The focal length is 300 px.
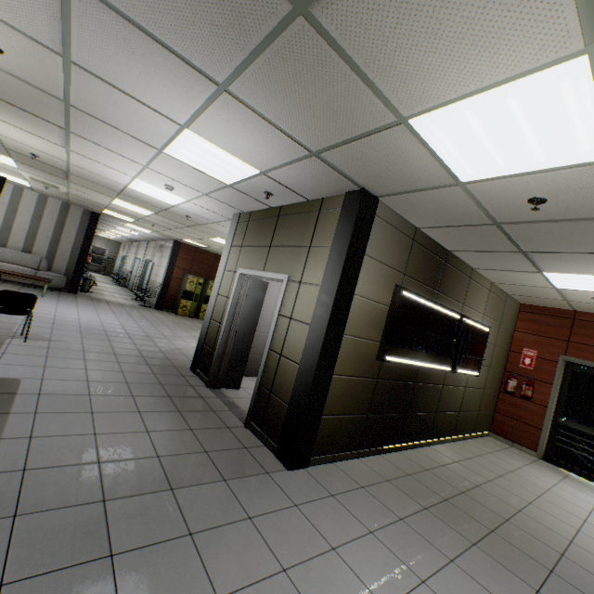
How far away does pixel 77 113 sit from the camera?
3.48m

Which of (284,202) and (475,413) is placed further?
(475,413)

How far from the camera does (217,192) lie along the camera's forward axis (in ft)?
16.4

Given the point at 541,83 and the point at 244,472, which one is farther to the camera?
the point at 244,472

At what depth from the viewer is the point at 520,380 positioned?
693 centimetres

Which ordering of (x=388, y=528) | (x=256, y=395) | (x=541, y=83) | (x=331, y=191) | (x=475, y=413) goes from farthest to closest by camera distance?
(x=475, y=413) → (x=256, y=395) → (x=331, y=191) → (x=388, y=528) → (x=541, y=83)

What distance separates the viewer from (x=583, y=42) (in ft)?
4.47

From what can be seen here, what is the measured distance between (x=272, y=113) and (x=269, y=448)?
3594 mm

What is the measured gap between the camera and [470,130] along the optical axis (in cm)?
208

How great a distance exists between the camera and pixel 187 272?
14.1 m

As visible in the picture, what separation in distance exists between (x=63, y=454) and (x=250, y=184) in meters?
3.67

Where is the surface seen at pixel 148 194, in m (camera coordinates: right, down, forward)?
(-3.20, -2.22, 6.43)

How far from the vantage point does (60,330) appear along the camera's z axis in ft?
20.4

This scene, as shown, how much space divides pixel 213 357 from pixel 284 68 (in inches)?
173

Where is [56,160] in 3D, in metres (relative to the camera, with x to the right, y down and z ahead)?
(-4.62, -2.63, 5.70)

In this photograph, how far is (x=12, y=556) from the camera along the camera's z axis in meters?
1.68

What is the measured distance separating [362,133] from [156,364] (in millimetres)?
5342

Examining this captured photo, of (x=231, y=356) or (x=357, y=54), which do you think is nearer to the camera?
(x=357, y=54)

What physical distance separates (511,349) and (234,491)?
7313mm

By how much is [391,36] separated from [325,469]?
13.0 feet

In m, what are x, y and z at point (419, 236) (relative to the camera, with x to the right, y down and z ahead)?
(1.77, -0.87, 4.27)

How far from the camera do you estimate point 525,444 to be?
6.60m

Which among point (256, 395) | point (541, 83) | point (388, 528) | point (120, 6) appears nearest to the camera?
point (541, 83)
